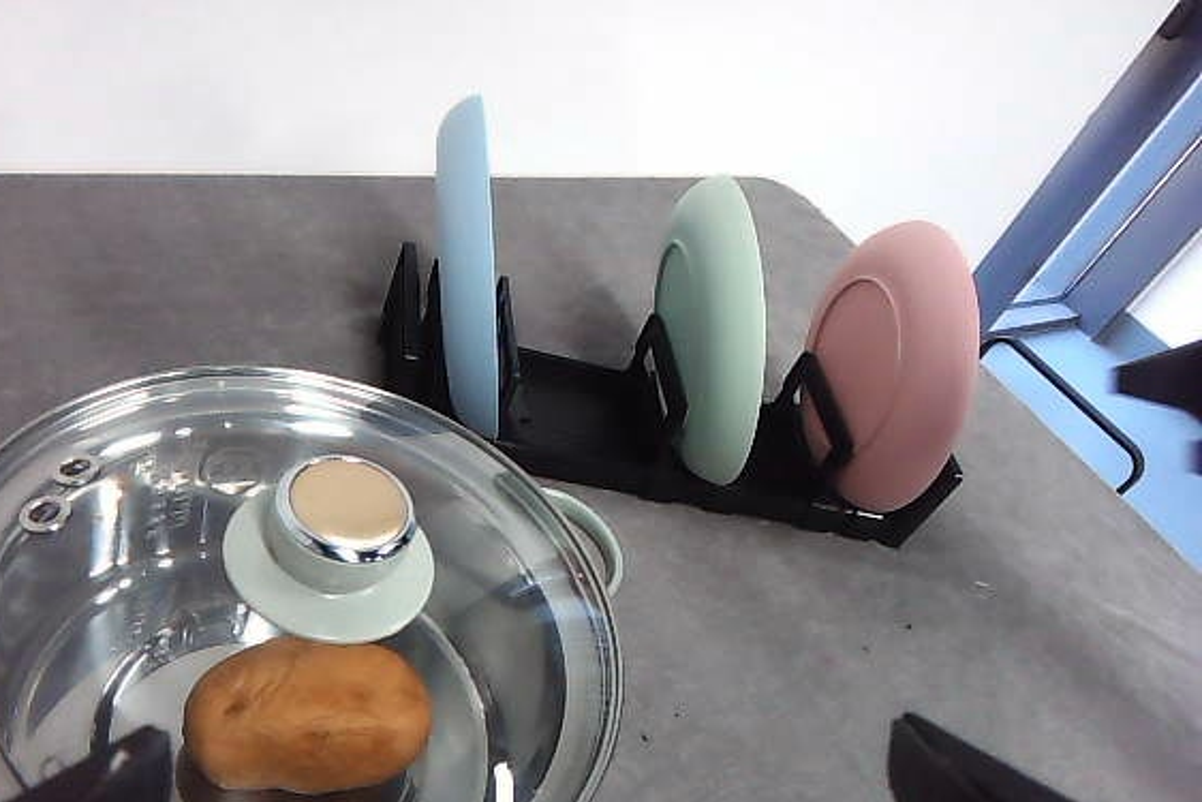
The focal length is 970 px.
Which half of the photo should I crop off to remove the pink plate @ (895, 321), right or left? Right.
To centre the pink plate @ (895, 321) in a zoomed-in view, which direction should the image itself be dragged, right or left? Left.
